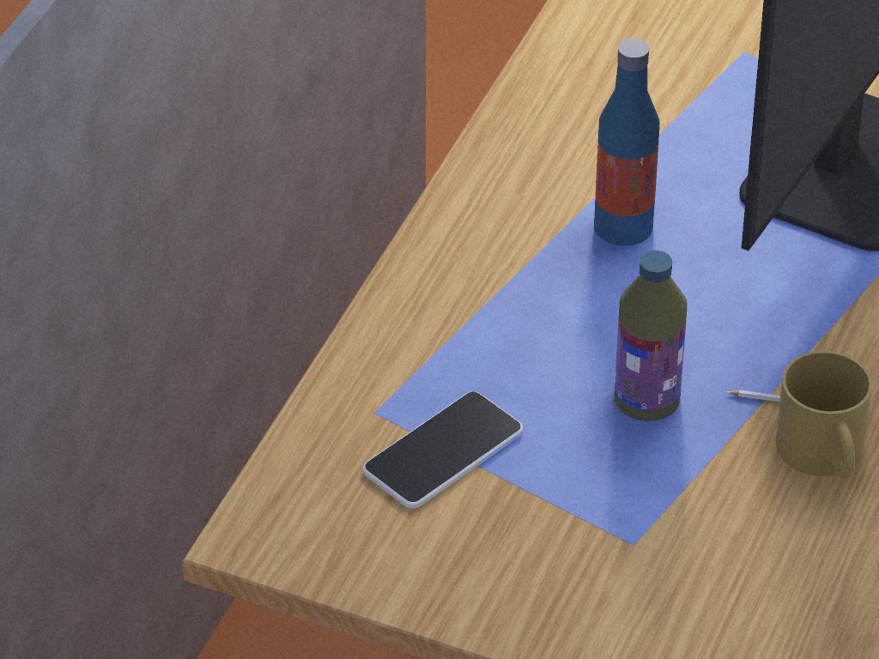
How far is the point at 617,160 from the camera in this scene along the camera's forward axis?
10.689 ft

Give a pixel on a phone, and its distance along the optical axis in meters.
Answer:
(442, 450), 3.113 meters

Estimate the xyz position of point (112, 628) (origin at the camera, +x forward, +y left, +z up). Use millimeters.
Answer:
(3534, 350, -319)

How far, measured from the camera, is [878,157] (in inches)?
134.58

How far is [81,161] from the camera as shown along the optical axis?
122.53 inches

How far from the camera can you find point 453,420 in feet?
10.307

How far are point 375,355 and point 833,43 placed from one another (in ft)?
1.754

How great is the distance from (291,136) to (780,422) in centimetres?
77.8

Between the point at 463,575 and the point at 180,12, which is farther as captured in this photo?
the point at 180,12

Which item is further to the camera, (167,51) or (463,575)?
(167,51)

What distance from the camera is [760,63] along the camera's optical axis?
302.2cm

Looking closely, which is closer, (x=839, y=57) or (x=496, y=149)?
(x=839, y=57)

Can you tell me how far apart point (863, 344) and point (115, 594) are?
0.851 meters

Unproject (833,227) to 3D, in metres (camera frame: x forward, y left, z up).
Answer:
(3.339, -0.397, 0.103)

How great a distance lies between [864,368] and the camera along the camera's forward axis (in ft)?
10.131

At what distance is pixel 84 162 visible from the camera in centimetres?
312.0

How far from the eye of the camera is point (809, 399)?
3.144 m

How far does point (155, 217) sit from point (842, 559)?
2.584 ft
